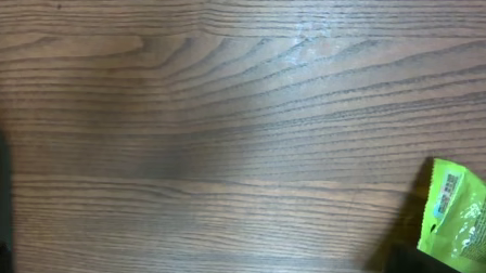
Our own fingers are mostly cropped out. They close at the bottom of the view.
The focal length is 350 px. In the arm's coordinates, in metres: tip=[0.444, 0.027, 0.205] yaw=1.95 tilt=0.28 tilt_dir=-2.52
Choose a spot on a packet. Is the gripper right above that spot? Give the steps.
Packet: pixel (478, 234)
Where the gripper would land: (208, 131)
Error right in the picture ~ 0.213 m
Error up in the picture ~ -0.072 m
Picture right, in the arm's axes = (cos(yaw), sin(yaw)) = (cos(1.95), sin(1.95)) = (-0.370, 0.929)
Picture up, in the arm's axes = (-sin(yaw), cos(yaw)) = (-0.929, -0.370)
Move = error right * picture right + error up * picture up = 0.213 * (-0.370, 0.929) + (-0.072) * (-0.929, -0.370) = (-0.012, 0.225) m
Goal = tip + move = (0.444, 0.027) + (-0.012, 0.225) = (0.432, 0.252) m
Distance to move = sqrt((-0.012)**2 + 0.225**2) = 0.225 m
Lined up (within 0.02 m)? 0.225 >= 0.02, so no
